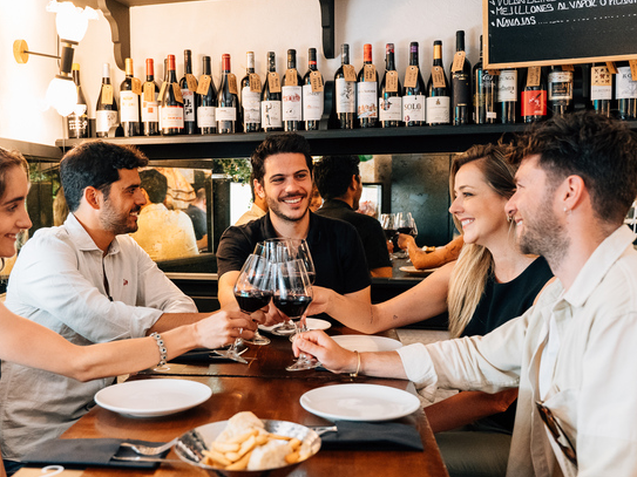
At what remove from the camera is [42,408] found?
1.77 m

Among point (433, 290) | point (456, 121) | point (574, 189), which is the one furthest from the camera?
point (456, 121)

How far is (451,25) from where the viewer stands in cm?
309

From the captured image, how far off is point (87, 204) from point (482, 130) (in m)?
1.71

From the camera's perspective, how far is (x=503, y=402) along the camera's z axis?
1701 millimetres

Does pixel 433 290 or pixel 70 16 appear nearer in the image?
pixel 433 290

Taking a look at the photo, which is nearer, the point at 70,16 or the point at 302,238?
the point at 302,238

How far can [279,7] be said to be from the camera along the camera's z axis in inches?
127

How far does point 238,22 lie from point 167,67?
0.45 m

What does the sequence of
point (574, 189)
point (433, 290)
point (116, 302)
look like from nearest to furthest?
point (574, 189)
point (116, 302)
point (433, 290)

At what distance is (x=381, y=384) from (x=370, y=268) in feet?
5.78

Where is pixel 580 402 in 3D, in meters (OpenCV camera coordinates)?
(0.42, 0.26, 1.04)

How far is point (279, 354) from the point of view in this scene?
170cm

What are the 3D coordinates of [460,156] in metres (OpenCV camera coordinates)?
(0.47, -0.27, 2.14)

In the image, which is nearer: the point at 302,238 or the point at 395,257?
the point at 302,238

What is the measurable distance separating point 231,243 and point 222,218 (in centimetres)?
97

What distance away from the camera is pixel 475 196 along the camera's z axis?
2038mm

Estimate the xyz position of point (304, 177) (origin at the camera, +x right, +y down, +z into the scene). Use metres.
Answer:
(-0.06, -0.24, 2.52)

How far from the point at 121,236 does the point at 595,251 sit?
171 cm

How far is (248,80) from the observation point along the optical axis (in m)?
3.12

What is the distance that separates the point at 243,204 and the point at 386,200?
760 mm

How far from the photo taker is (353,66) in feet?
10.4

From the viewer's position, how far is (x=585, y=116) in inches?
49.4
